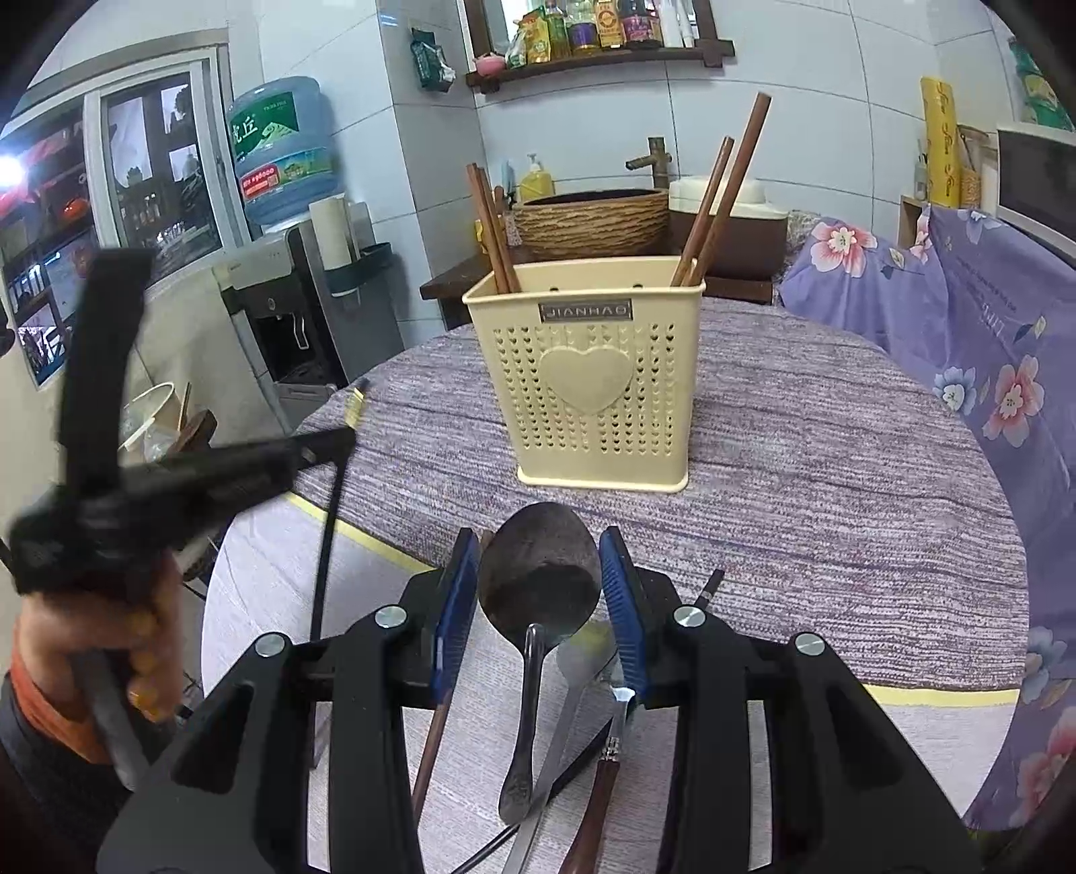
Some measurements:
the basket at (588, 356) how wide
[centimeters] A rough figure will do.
Roughly 13 centimeters
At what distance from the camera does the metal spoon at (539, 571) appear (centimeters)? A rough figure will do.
Roughly 11 centimeters
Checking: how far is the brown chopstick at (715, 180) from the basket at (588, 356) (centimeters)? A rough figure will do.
Roughly 15 centimeters
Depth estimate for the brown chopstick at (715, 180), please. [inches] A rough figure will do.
Roughly 9 inches
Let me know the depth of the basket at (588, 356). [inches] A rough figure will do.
Roughly 10 inches
